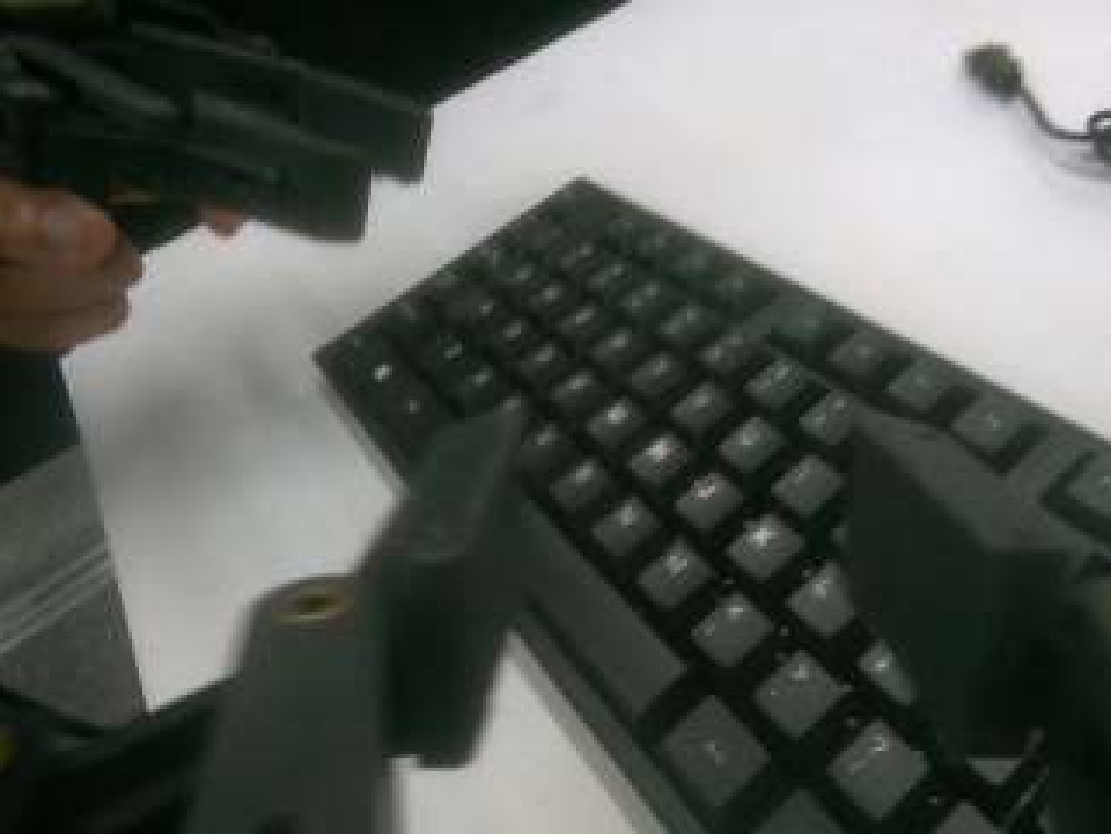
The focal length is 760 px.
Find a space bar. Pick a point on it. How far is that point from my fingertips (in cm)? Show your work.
Where the fingertips would meet: at (676, 461), depth ≈ 11.2 cm
Space bar: at (616, 648), depth ≈ 16.5 cm
Forward = object depth - fingertip depth = 16.5 - 11.2 = 5.3 cm
Right of the fingertips ≈ -0.9 cm
Down from the fingertips ≈ 4.4 cm
Straight-line distance = sqrt(forward^2 + right^2 + down^2) = sqrt(5.3^2 + (-0.9)^2 + 4.4^2) = 6.9 cm
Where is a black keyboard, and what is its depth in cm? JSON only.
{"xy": [692, 377], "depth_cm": 21.2}
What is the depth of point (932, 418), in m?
0.183
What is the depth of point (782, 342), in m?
0.213
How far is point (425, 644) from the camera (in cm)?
6.8
